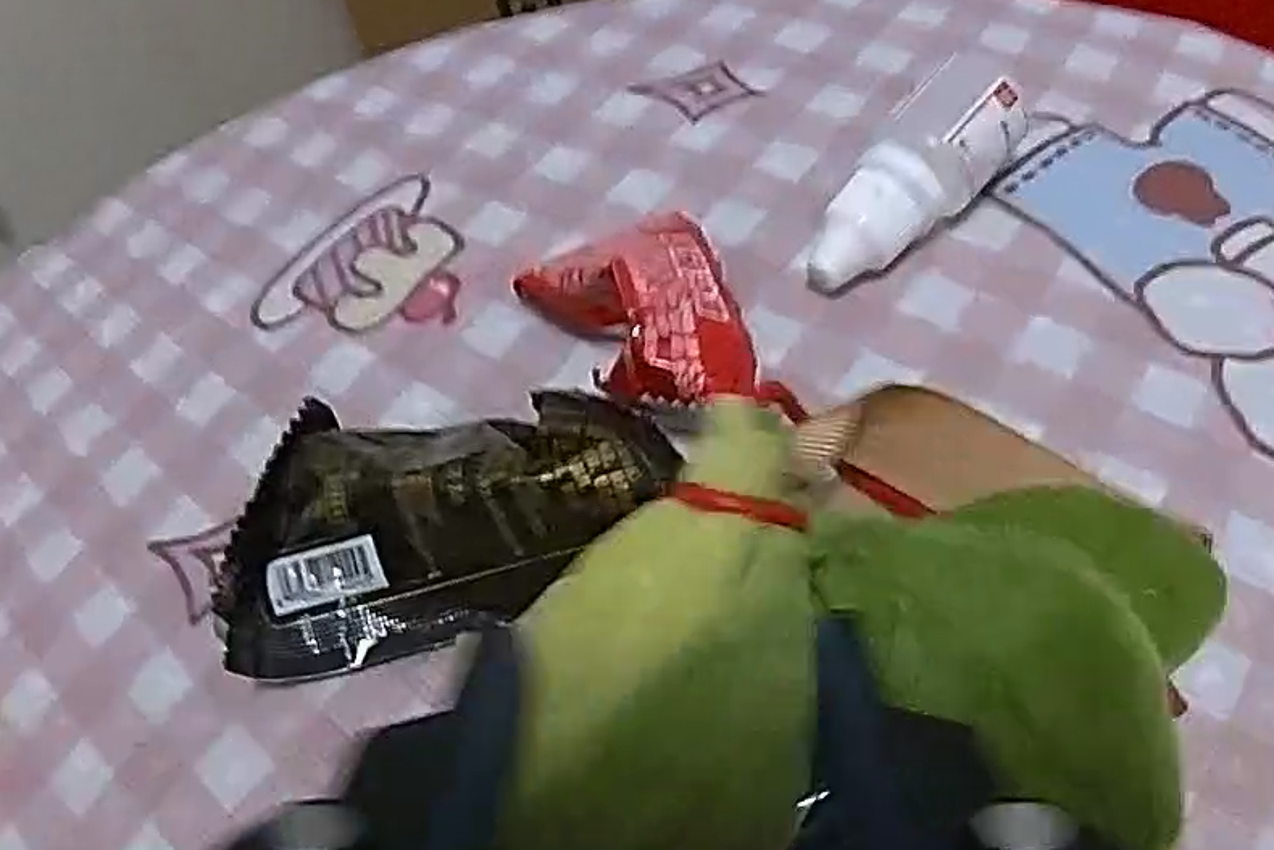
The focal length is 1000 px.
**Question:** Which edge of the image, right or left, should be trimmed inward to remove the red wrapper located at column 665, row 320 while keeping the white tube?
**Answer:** Left

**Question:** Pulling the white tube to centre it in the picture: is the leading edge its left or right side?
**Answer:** Left

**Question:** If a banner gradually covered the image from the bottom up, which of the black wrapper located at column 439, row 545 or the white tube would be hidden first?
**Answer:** The black wrapper

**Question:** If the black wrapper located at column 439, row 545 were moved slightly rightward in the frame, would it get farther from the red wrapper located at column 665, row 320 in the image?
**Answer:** No

